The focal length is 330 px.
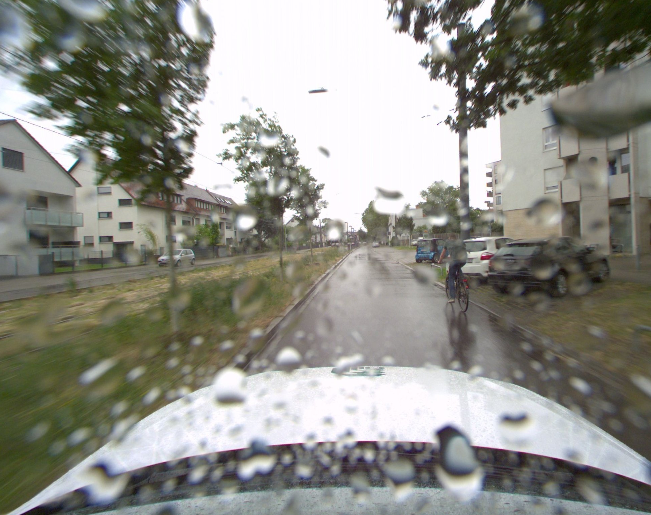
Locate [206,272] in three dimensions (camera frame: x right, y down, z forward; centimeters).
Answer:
(-725, 84, 2093)

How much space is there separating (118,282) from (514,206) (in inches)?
934

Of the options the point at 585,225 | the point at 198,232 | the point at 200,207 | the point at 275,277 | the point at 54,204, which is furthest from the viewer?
the point at 200,207

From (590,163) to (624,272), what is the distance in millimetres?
10389

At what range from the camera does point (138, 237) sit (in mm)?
37937

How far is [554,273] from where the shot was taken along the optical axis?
23.6 feet

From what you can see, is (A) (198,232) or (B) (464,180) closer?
(B) (464,180)

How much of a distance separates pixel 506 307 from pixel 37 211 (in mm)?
32718

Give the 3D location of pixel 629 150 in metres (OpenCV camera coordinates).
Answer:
(16.84, -5.81, 16.36)

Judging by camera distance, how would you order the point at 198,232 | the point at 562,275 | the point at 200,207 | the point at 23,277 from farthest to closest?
the point at 200,207, the point at 198,232, the point at 23,277, the point at 562,275

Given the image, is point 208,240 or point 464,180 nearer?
point 464,180

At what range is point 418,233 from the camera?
7738 cm

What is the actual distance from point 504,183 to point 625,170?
6932mm

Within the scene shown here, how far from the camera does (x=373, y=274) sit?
586 inches

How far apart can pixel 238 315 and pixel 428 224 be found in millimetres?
76675

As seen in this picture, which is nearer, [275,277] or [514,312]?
[514,312]

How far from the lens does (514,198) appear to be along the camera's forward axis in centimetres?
2166

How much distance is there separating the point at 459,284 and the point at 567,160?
56.3ft

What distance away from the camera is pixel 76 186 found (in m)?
30.8

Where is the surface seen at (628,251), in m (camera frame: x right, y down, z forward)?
(16.89, -0.31, 16.70)

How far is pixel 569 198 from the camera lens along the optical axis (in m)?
17.5

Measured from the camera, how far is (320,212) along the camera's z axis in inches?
693

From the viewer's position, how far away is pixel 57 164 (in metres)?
28.7
